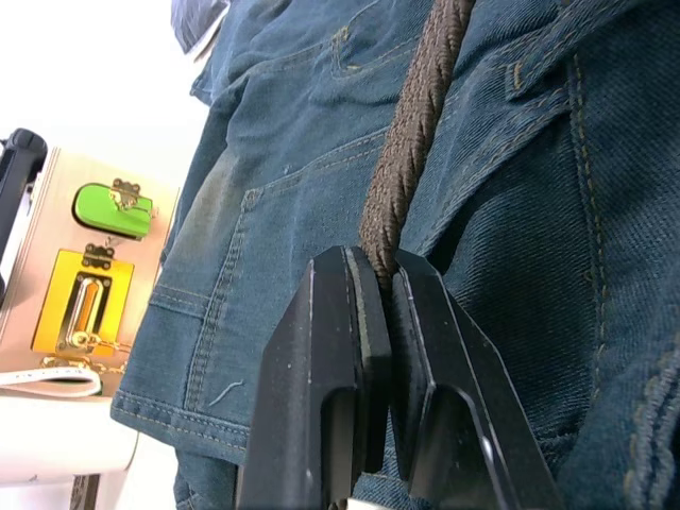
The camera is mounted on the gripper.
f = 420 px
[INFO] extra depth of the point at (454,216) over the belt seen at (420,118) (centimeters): 4.5
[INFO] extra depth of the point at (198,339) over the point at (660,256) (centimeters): 13.4
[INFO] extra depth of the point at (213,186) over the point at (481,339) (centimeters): 21.8
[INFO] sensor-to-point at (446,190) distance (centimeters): 13.2
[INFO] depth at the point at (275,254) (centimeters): 22.3
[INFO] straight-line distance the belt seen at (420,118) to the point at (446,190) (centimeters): 5.7
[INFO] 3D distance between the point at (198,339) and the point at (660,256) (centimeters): 20.6
